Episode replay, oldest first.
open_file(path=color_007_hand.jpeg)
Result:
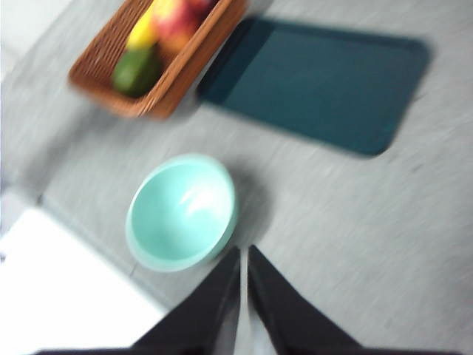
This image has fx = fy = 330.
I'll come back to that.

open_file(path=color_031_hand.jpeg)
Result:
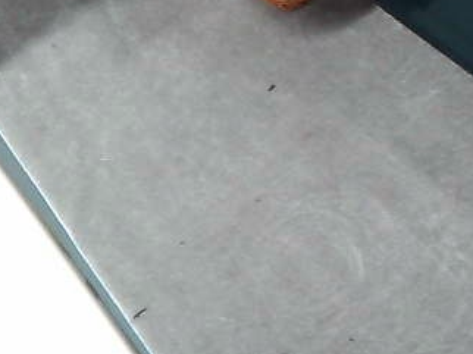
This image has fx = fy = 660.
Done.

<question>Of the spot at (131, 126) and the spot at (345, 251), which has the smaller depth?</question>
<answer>The spot at (345, 251).</answer>
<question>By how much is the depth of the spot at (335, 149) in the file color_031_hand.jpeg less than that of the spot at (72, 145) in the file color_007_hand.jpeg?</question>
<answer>149 mm.</answer>
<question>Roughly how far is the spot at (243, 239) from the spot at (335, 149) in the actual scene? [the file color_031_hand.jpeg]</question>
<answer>75 mm.</answer>
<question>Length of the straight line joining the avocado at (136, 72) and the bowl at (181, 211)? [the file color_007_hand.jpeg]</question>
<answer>220 mm.</answer>
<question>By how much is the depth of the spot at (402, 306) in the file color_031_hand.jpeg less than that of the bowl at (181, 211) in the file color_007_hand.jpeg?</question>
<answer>75 mm.</answer>
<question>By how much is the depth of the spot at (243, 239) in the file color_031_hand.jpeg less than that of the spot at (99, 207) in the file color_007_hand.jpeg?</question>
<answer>89 mm.</answer>
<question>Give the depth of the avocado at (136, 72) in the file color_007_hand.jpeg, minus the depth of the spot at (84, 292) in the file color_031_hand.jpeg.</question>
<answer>96 mm.</answer>
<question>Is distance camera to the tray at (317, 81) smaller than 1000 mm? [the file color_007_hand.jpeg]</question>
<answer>Yes.</answer>
